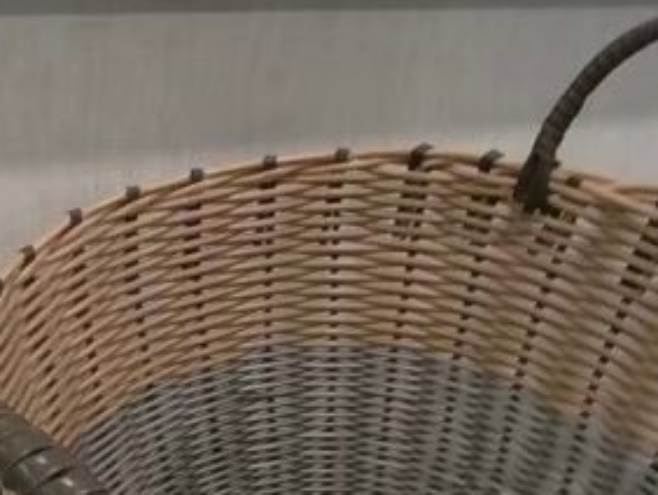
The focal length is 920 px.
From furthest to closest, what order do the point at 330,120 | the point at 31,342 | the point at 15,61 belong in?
the point at 330,120 > the point at 15,61 > the point at 31,342

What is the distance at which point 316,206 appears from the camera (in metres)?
0.52

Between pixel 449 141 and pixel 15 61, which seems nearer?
pixel 15 61

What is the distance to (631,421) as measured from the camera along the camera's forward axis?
1.565 ft

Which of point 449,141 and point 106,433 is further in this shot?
point 449,141

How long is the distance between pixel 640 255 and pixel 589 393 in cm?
7.9

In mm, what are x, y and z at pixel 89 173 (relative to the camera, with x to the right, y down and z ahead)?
(-149, -46, 564)

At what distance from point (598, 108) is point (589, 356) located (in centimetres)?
36.0

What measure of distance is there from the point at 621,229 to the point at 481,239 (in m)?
0.07

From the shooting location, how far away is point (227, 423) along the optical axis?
54.0 cm

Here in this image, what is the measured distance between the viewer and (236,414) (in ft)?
1.78

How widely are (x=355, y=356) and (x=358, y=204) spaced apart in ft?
0.31

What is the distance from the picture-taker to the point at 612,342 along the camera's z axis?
1.565 ft

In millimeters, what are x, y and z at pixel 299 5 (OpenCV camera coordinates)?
(-20, -152, 596)

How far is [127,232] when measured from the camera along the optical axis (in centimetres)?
46.2

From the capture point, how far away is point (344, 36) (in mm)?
625

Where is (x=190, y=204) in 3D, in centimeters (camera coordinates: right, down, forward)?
(-7.4, -2.3, 48.5)

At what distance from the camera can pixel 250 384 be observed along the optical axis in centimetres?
54.0

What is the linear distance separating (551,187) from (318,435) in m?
0.21

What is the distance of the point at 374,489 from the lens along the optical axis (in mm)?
581

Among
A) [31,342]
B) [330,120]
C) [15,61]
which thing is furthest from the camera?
[330,120]

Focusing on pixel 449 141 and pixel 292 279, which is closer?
pixel 292 279

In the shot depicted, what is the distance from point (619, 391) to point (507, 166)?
12.7 cm
